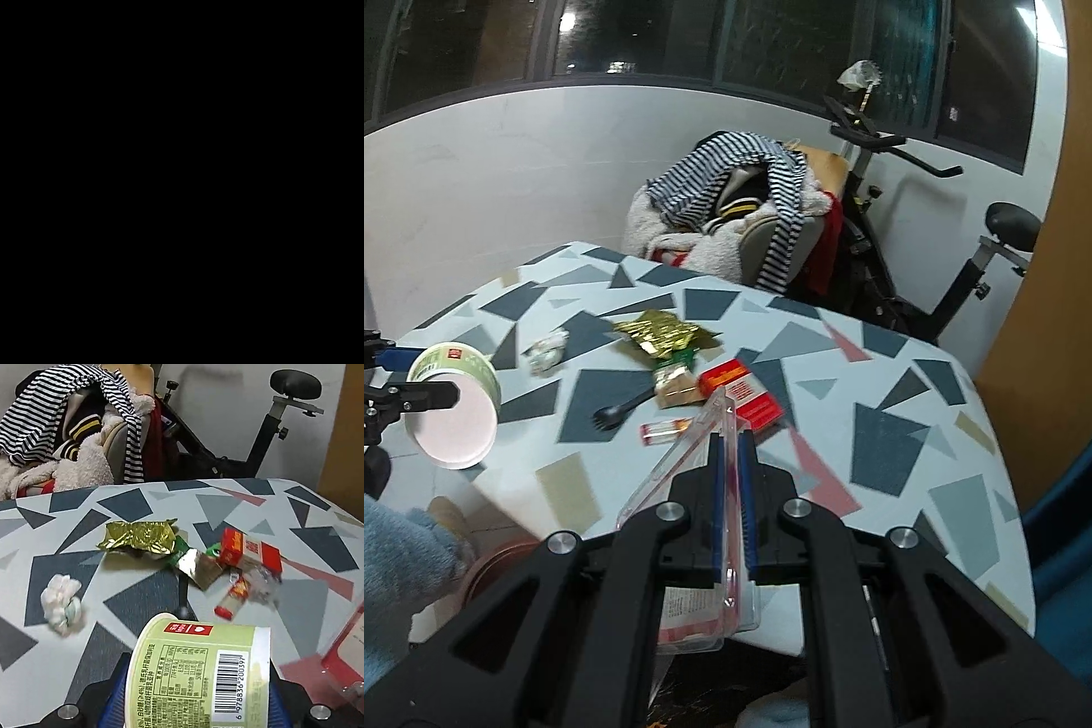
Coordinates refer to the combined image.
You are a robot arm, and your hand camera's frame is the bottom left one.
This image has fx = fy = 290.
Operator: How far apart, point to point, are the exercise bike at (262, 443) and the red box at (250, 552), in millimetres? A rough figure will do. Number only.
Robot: 839
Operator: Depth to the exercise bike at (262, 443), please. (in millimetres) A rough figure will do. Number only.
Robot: 1066
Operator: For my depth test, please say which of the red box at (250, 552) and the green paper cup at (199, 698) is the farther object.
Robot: red box
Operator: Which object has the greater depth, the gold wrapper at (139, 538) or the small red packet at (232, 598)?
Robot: gold wrapper
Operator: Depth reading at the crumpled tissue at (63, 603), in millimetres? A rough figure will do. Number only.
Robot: 286
